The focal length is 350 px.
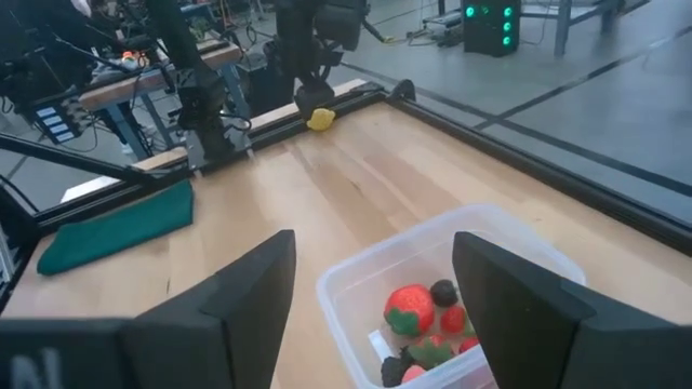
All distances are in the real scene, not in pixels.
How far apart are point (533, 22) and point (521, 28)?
11.3cm

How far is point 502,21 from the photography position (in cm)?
303.8

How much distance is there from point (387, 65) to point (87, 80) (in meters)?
2.79

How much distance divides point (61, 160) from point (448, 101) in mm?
2605

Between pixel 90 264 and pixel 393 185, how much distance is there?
482mm

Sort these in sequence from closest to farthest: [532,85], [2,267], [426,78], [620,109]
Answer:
[2,267], [620,109], [532,85], [426,78]

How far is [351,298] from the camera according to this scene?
306mm

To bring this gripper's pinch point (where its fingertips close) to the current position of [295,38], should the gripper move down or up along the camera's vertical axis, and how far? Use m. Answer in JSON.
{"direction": "up", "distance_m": 0.265}

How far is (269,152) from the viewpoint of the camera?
2.333 ft

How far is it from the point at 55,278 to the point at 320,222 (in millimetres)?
419

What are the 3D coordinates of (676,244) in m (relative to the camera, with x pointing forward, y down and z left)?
(0.333, 0.049, -0.319)

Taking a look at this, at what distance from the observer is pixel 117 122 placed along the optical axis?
1.68 m

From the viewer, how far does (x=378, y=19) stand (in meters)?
5.01

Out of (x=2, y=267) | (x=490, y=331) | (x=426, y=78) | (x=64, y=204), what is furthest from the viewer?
(x=426, y=78)

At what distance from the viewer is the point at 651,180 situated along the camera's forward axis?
5.185 feet

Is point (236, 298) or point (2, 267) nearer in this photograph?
point (236, 298)

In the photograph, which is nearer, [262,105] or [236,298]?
[236,298]

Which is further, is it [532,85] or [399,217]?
[532,85]

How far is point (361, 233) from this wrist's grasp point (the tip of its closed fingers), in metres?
0.35

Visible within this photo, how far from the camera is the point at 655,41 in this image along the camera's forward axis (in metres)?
2.75

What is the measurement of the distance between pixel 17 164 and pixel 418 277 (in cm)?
376.2

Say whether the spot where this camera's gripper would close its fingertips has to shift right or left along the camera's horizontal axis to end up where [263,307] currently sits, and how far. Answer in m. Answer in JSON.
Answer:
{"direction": "left", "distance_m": 0.029}

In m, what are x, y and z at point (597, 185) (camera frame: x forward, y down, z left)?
(0.402, -0.010, -0.293)

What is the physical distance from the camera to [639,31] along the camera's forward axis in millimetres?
2951

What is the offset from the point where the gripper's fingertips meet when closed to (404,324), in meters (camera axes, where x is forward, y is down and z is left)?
(0.192, 0.094, -0.041)

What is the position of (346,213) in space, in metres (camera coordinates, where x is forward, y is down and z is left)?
(0.494, 0.027, -0.002)

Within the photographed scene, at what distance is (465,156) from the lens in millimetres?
540
